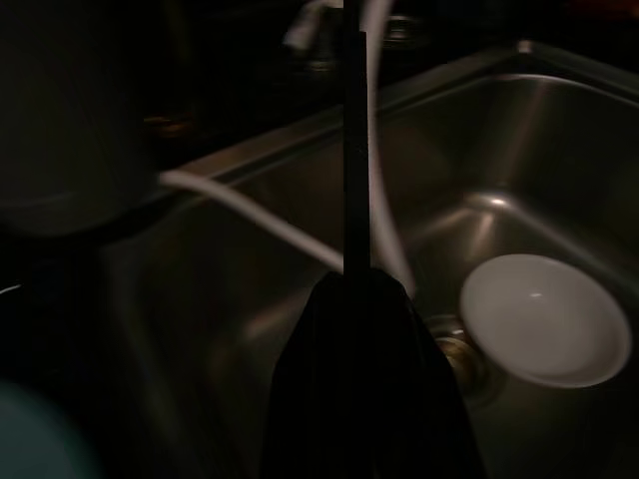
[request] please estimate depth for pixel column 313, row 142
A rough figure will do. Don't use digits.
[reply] Three hundred fifty millimetres.
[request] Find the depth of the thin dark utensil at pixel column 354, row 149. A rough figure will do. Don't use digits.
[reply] Ninety-five millimetres.
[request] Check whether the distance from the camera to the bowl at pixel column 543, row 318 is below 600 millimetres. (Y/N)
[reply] Y.
